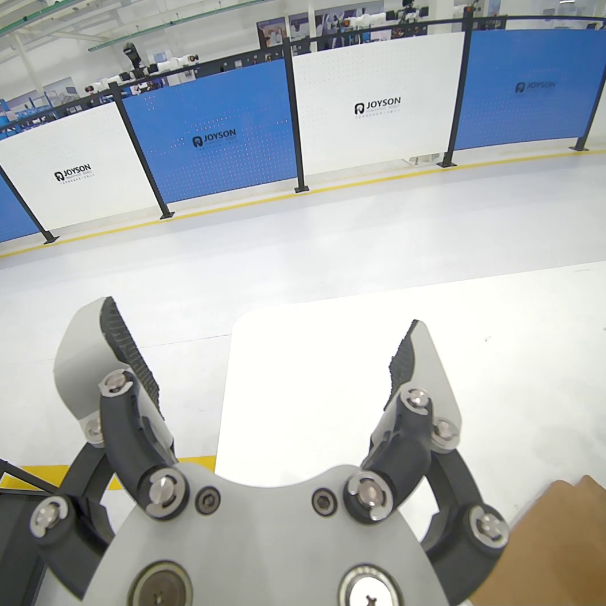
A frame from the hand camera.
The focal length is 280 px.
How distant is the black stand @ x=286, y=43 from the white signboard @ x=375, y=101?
about 0.83 meters

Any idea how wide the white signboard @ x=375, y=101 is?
about 0.89 meters

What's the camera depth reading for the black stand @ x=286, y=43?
about 1.93 meters

